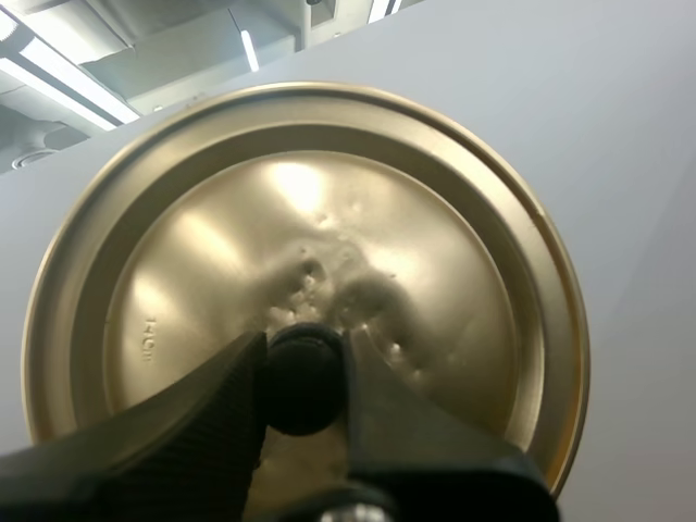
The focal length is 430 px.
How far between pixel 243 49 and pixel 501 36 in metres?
2.80

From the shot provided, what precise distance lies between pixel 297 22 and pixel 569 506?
10.107ft

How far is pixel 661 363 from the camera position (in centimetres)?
53.2

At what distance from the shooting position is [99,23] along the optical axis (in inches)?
92.03

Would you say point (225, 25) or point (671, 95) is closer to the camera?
point (671, 95)

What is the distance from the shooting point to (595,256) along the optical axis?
51.9cm

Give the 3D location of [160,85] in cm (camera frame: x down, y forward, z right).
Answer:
(-119.2, 286.6, -133.5)

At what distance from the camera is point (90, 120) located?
114.88 inches

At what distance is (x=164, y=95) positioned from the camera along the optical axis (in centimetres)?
288.3

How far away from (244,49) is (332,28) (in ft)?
2.02

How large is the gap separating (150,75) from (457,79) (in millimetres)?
2994

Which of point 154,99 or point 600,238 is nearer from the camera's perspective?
point 600,238

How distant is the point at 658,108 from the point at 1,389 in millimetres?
836

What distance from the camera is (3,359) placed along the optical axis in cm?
45.8

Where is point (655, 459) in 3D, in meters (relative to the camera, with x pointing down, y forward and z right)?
(0.256, 0.535, 0.382)

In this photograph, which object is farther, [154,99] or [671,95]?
[154,99]

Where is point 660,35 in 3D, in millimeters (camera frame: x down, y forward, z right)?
(-279, 521, 379)

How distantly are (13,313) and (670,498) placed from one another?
82.1 centimetres

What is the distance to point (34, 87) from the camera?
2.27 metres

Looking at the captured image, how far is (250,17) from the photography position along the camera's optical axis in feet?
9.26

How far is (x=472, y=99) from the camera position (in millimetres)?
500
